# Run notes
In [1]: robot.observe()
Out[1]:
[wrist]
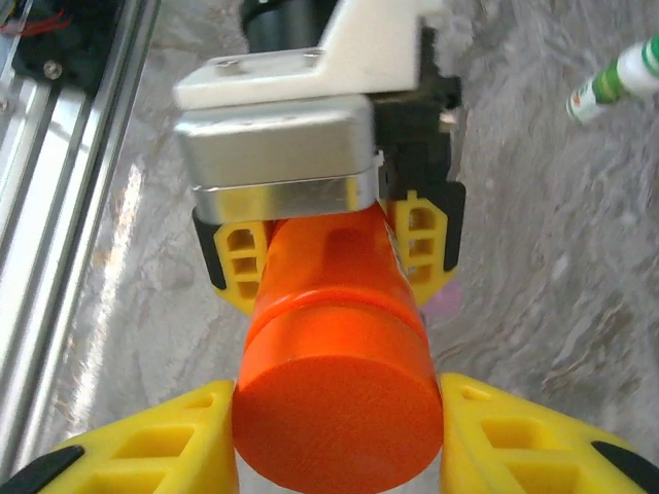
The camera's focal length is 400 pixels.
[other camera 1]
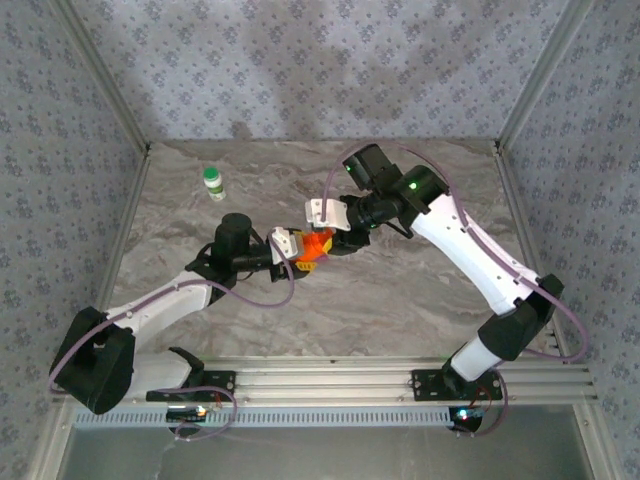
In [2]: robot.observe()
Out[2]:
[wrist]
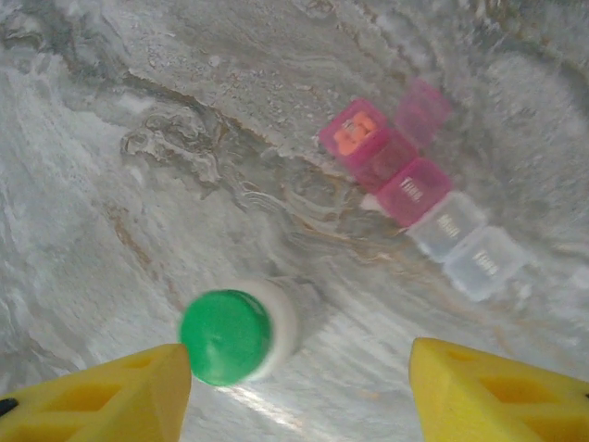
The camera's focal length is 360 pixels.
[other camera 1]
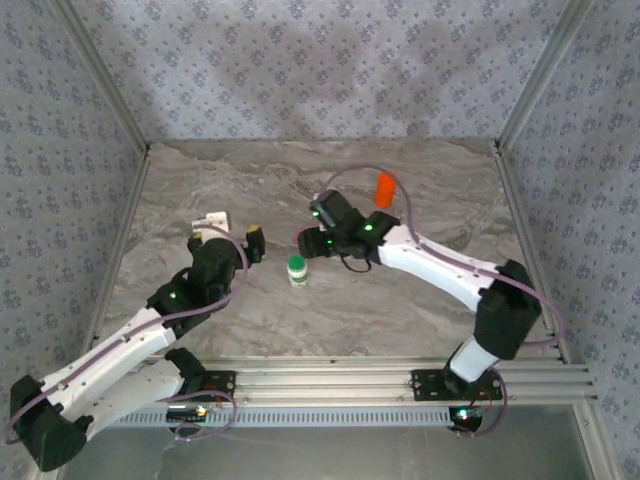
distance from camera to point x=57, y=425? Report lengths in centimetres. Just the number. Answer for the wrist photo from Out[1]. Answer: 30.9
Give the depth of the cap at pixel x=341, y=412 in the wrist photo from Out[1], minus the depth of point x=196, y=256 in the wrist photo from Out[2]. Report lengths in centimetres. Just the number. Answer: -20.0
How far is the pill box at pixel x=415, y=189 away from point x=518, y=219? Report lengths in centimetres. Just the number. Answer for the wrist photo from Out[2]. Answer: 6.8
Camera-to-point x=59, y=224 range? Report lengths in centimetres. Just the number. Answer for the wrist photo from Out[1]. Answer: 34.1
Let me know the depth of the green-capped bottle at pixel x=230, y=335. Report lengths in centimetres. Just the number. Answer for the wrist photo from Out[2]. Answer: 14.9
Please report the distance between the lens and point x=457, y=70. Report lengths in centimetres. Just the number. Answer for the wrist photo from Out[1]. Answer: 44.8
